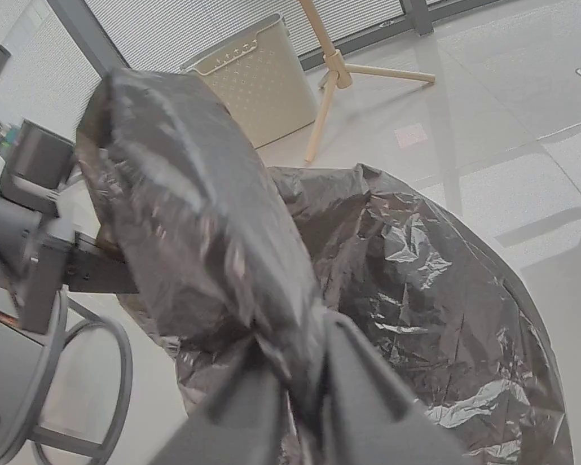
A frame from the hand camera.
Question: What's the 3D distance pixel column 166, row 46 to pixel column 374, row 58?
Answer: 1034 mm

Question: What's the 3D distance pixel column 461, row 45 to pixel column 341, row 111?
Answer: 516 mm

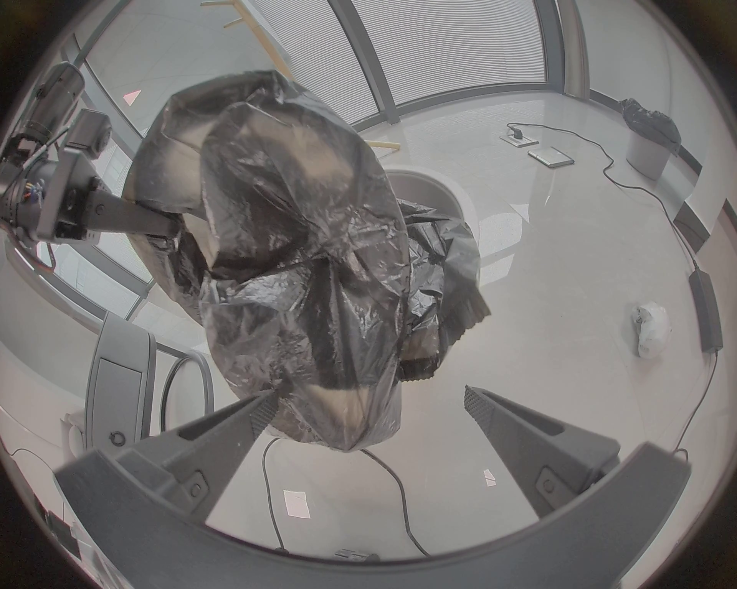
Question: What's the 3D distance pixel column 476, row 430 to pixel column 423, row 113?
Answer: 1474 mm

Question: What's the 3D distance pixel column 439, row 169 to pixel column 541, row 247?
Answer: 419 mm

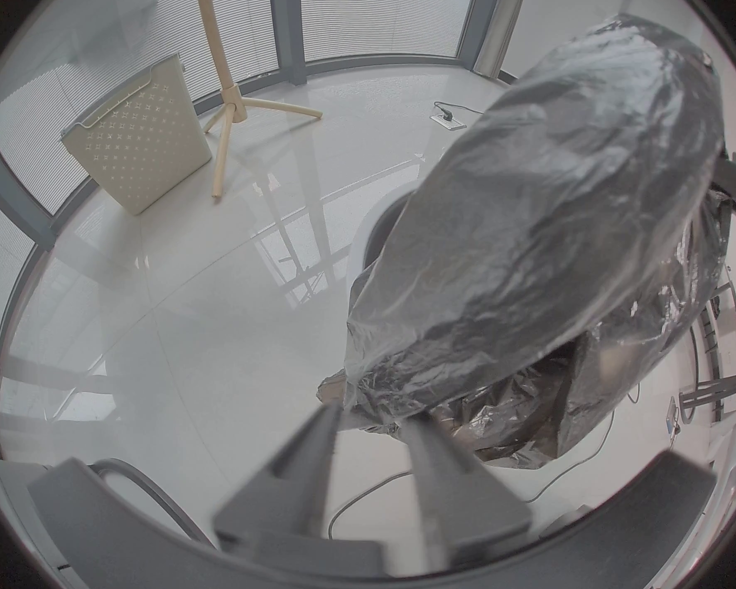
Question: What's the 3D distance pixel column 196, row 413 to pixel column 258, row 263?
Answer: 313 mm

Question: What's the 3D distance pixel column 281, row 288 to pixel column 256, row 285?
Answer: 54 mm

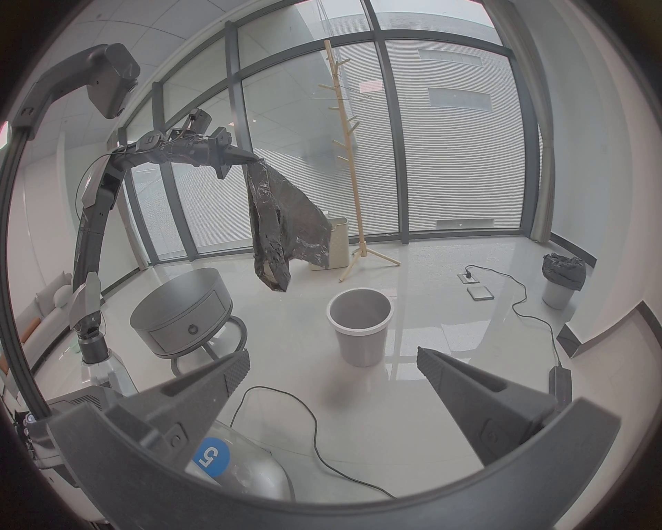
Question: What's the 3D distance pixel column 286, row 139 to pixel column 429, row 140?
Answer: 1321 mm

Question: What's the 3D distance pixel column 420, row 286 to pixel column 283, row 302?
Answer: 866 mm

